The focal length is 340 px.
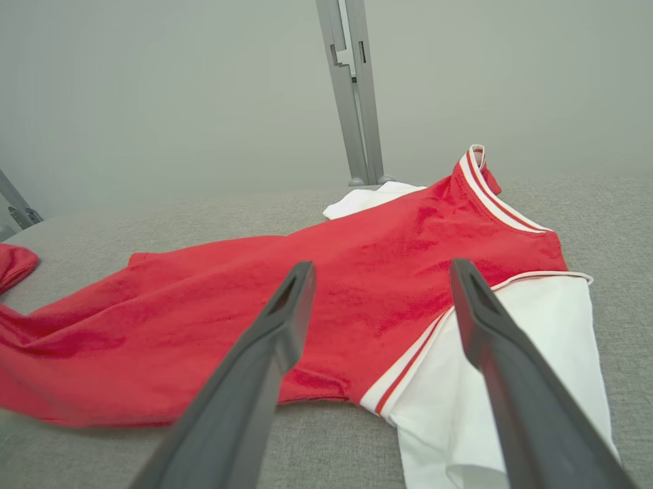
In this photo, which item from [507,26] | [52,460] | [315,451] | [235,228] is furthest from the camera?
[507,26]

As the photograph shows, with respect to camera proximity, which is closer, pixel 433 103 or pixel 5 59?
pixel 433 103

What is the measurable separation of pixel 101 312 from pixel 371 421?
0.650 feet

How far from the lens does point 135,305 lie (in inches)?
9.91

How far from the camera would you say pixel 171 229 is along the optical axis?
42.9 cm

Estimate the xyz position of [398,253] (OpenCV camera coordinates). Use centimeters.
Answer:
(5.5, 0.7, 25.2)

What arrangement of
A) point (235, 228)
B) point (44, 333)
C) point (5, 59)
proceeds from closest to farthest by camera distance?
point (44, 333), point (235, 228), point (5, 59)

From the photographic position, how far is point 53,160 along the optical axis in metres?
0.914

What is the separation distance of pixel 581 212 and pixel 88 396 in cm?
41.5

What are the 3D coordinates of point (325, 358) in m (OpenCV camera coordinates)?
(0.000, 0.069, 0.204)

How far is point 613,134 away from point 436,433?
69.3 cm

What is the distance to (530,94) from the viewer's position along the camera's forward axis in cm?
55.6

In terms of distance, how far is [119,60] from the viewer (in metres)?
0.707

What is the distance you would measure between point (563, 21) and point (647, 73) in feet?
0.582

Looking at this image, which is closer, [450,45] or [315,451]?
[315,451]

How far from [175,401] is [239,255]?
0.361ft

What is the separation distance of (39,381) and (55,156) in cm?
90.6

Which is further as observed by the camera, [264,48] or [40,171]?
[40,171]

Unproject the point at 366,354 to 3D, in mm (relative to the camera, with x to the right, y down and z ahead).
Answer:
(25, 67, 201)

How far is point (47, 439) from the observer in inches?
9.23

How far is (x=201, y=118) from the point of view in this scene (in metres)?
0.745

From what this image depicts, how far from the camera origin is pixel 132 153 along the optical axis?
2.764 feet

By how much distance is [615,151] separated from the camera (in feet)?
1.867
